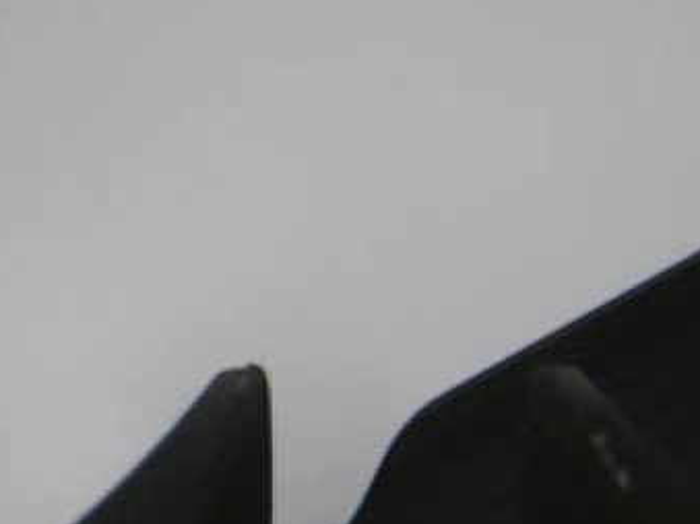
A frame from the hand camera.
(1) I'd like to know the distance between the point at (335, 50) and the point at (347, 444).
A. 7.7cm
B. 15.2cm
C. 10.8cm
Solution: B. 15.2cm
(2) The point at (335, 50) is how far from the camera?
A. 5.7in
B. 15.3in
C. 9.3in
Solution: B. 15.3in
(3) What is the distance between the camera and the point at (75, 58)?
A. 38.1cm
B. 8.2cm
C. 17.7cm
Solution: A. 38.1cm
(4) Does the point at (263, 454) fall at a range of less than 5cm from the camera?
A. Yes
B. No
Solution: B. No
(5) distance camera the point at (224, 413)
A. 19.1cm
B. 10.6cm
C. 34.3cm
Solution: B. 10.6cm
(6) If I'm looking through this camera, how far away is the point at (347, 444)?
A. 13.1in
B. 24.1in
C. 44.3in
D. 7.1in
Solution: A. 13.1in
